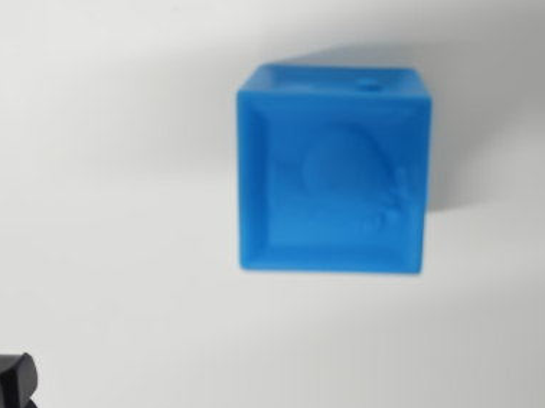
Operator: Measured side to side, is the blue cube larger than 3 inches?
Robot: nope
